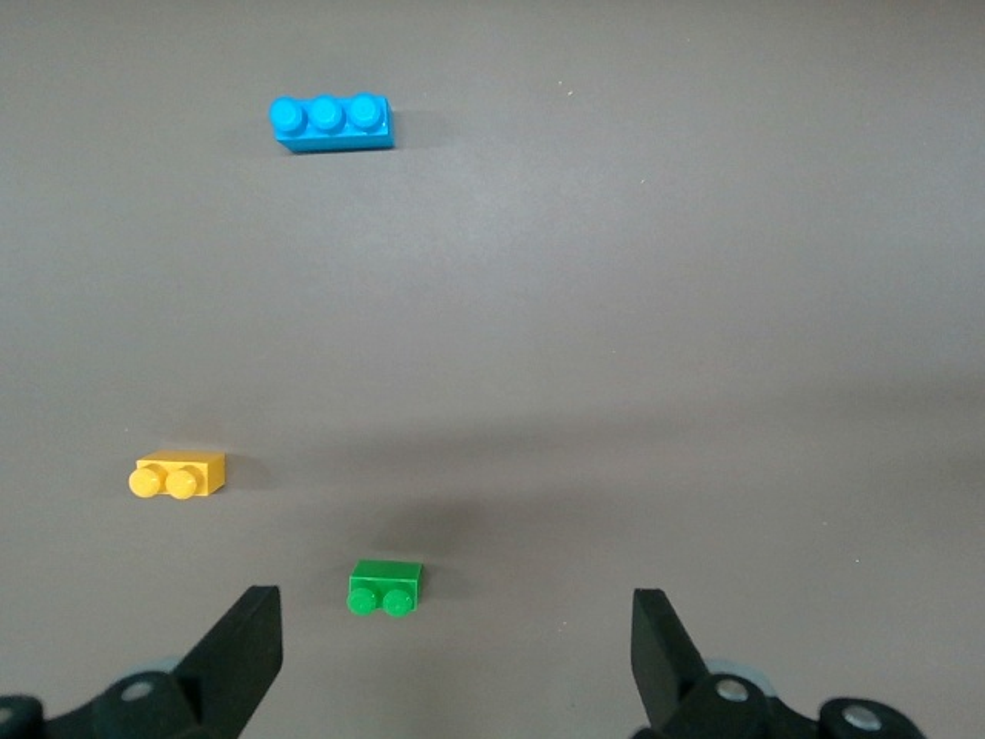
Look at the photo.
the green brick located at column 388, row 585 sideways correction (cm) = 8.9 to the left
forward distance from fingertips along the gripper's axis to the yellow block located at column 182, row 476 (cm) = 34.6
end effector lateral offset to the yellow block located at column 182, row 476 (cm) = 26.4 to the left
the green brick located at column 388, row 585 approach depth from the fingertips (cm) = 36.5
